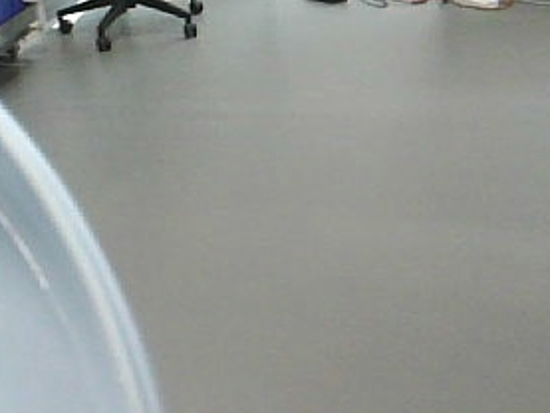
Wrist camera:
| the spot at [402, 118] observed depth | 117.1 inches. |
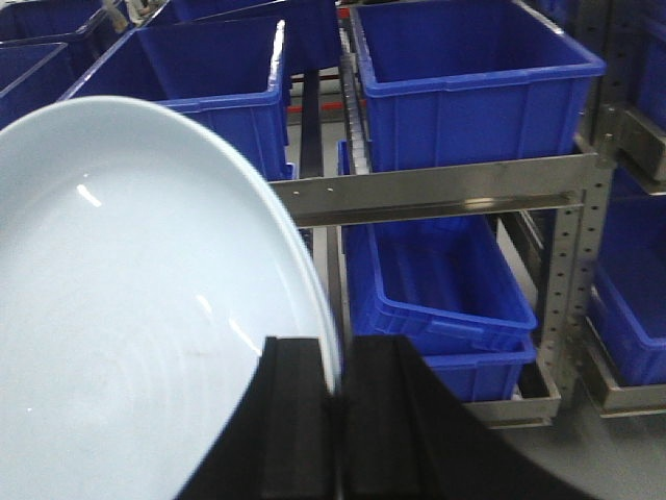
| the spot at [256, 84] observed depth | 48.4 inches. |
